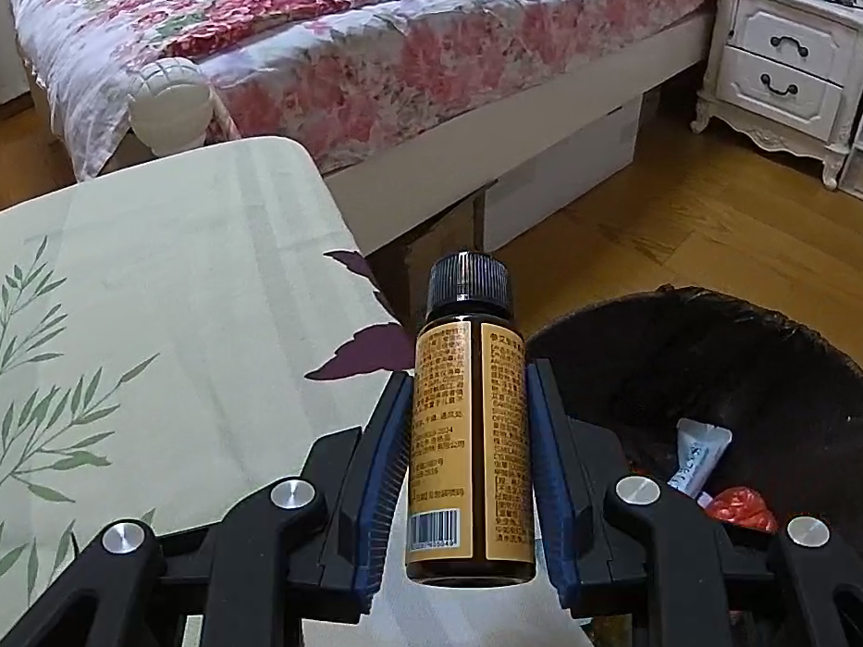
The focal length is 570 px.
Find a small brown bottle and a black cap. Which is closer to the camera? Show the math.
Small brown bottle: pixel (468, 536), depth: about 8.4 cm
Black cap: pixel (462, 280), depth: about 12.2 cm
Depths: 8.4 < 12.2
Closer to the camera: small brown bottle
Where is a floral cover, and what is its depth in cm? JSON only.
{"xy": [345, 26], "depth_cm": 67.8}
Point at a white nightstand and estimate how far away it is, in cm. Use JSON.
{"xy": [792, 55], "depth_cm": 142.2}
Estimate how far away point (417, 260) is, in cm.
103.4
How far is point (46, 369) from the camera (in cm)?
20.6
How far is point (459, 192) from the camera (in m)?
1.003
